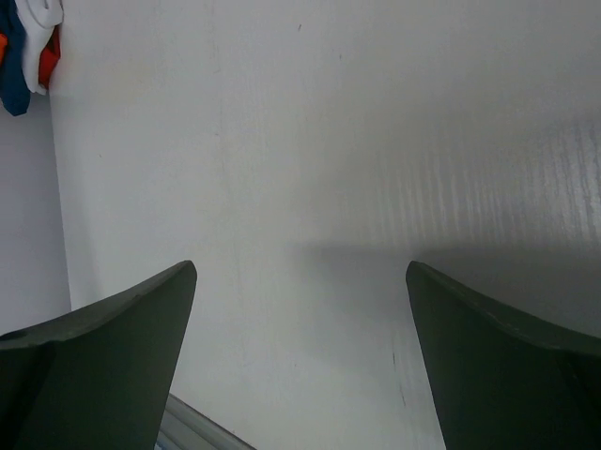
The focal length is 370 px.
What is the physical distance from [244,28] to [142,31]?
175mm

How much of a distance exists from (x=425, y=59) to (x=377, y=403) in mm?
157

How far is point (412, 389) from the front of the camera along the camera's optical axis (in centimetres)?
16.3

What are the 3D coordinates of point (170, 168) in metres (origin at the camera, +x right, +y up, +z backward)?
(-0.116, 0.055, -0.323)

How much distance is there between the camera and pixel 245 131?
0.238 m

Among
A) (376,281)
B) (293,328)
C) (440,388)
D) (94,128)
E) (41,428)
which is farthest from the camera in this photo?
(94,128)

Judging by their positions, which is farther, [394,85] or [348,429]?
[348,429]

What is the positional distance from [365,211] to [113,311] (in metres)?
0.117

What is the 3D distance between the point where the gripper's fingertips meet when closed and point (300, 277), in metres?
0.061

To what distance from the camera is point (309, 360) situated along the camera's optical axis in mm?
210

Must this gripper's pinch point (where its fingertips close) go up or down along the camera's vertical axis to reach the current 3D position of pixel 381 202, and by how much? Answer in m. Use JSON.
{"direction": "up", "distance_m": 0.030}

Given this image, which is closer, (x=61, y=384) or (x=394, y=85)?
(x=61, y=384)

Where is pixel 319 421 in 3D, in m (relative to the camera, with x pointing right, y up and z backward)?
(0.010, -0.109, -0.208)

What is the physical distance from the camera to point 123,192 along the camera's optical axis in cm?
41.7

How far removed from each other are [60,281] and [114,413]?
78.0 centimetres

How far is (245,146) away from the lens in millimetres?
239

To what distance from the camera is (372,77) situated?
0.166 metres

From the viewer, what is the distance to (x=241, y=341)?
26.0 centimetres

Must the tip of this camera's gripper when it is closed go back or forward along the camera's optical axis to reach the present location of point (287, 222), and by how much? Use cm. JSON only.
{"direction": "forward", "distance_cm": 6.5}

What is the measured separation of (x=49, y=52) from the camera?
596mm

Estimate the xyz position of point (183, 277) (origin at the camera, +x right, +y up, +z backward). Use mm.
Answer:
(-45, -18, -138)

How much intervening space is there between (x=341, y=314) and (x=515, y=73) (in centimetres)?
12.9

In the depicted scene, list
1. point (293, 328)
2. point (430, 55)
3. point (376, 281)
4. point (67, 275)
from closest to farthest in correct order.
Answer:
point (430, 55) < point (376, 281) < point (293, 328) < point (67, 275)

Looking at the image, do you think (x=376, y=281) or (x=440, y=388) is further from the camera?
(x=376, y=281)

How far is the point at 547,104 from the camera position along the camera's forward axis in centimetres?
11.8

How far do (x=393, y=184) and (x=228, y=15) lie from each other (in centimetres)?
17.2

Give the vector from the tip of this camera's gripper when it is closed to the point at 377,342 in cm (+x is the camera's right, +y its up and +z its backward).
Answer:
(3.7, -3.6, -2.5)
